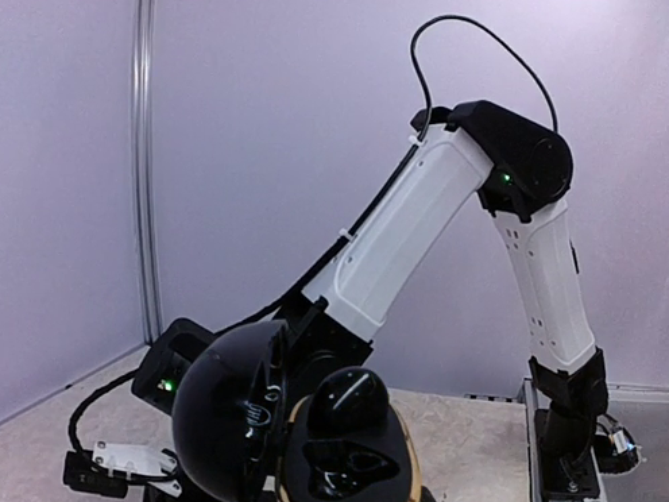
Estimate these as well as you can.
Prompt: Does pixel x=314, y=482 lie beyond 0.1 meters of the camera?
Response: no

Prompt: Quick one: depth of pixel x=463, y=448, in metres? A rough figure will do.
Response: 0.56 meters

Prompt: What depth does the camera see pixel x=540, y=114 at, in metres? A rough figure will do.
Response: 0.66 meters

Prompt: Tell me the distance from the camera to pixel x=181, y=443. (Unit: metres) A rough figure will do.
Response: 0.09 meters

Prompt: Is pixel x=126, y=77 set back farther from the camera than pixel x=560, y=220?
Response: yes

Prompt: Tell me the distance from the camera to pixel x=355, y=362. (Unit: metres) A rough figure will do.
Response: 0.35 meters

